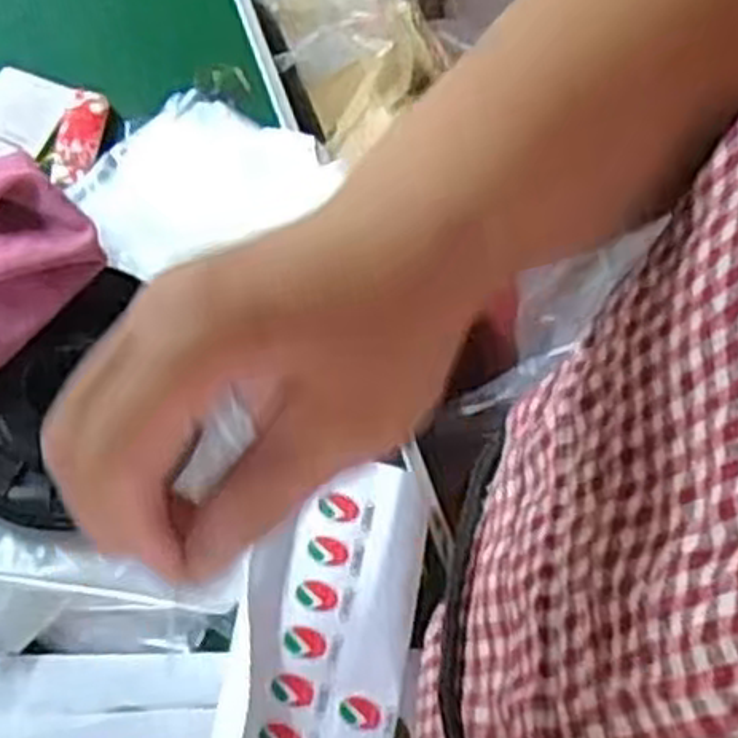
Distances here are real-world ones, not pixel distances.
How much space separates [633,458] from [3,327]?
326 mm

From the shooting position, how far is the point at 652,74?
316mm

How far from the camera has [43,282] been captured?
527 mm

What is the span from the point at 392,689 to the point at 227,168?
0.30m

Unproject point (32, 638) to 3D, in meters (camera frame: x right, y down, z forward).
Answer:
(-0.158, 0.127, 0.488)

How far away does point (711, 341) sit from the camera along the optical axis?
0.28 metres

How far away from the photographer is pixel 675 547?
0.912 feet

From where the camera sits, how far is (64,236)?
1.757 ft

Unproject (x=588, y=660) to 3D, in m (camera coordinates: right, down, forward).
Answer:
(0.058, 0.080, 0.312)

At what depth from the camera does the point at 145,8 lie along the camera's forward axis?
741 millimetres

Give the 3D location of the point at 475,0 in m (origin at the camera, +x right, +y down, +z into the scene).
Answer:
(0.094, -0.346, 1.036)

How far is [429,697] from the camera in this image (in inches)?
18.13

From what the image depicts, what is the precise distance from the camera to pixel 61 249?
53.2cm

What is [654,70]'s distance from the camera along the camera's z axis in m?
0.32
